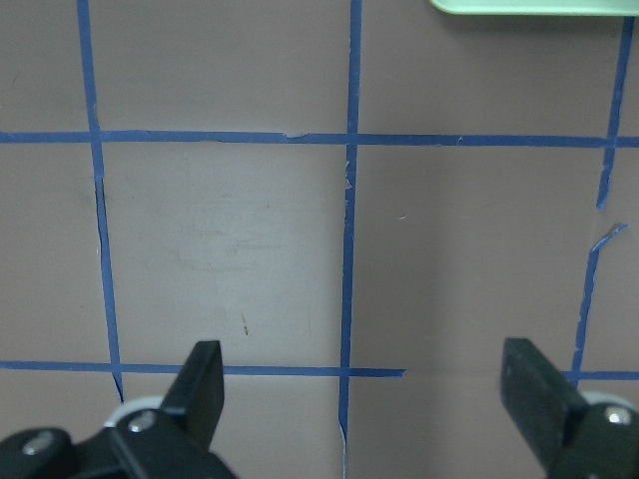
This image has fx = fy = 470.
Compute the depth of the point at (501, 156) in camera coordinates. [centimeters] 43.2 cm.
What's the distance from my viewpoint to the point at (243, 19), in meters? 0.409 m.
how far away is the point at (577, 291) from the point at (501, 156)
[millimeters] 157 mm.
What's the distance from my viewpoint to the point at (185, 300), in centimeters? 46.8 cm.
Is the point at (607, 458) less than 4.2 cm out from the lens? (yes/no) No.
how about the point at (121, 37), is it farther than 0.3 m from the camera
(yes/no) Yes.
